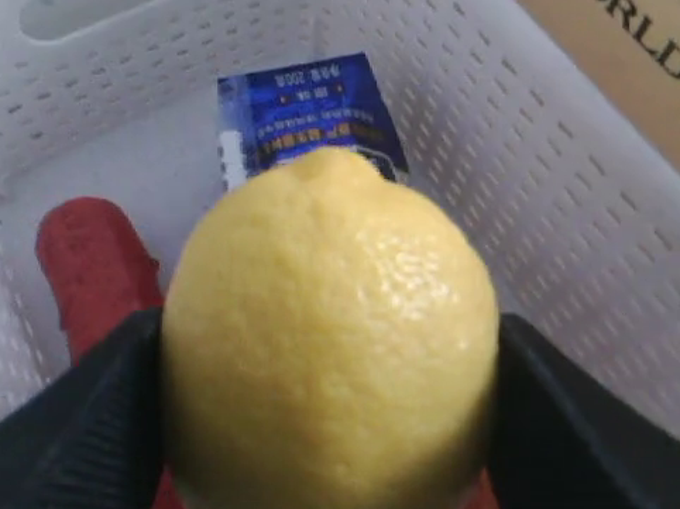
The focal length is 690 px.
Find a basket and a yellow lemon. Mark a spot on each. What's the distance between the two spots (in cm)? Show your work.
Basket: pixel (55, 40), depth ~ 20.1 cm
Yellow lemon: pixel (332, 320), depth ~ 9.0 cm
Difference across the image ~ 9.8 cm
Depth difference = 20.1 - 9.0 = 11.1 cm
Straight-line distance = sqrt(difference across the image**2 + depth difference**2) = sqrt(9.8**2 + 11.1**2) = 14.8 cm
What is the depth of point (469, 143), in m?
0.191
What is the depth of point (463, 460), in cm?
9.8
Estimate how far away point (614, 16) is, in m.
0.194
